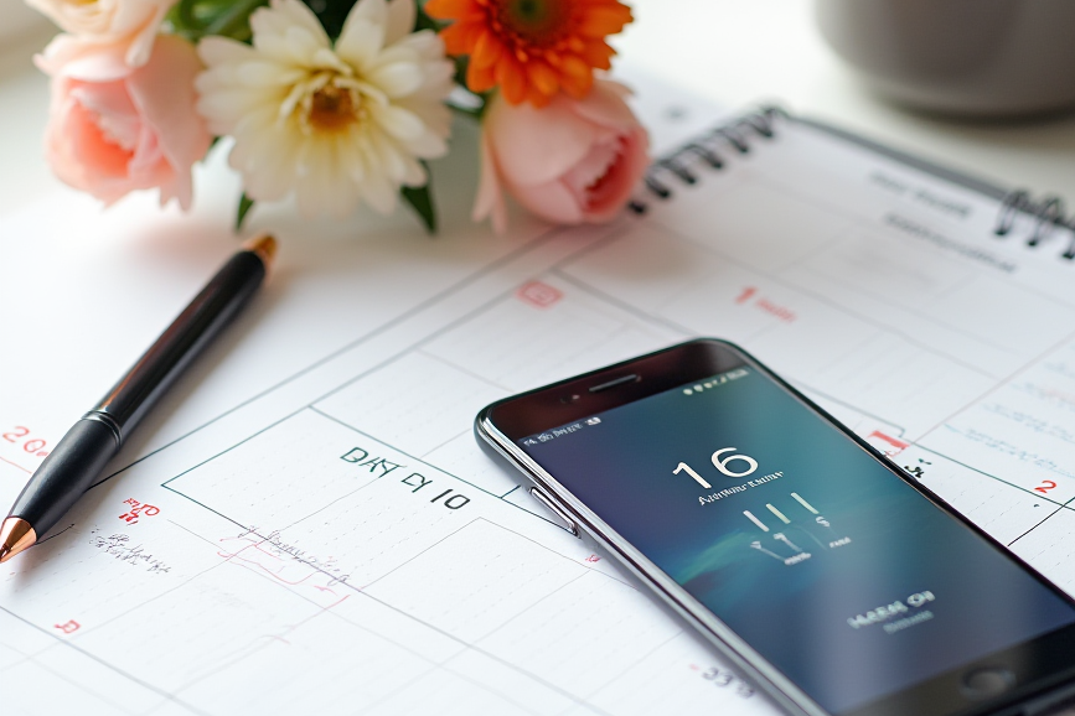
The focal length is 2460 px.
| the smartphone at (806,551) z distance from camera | 51 cm |
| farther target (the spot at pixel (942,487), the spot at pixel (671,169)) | the spot at pixel (671,169) |
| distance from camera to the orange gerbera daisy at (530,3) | 59 cm |
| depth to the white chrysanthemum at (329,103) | 59 cm |
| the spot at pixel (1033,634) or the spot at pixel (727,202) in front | the spot at pixel (1033,634) |
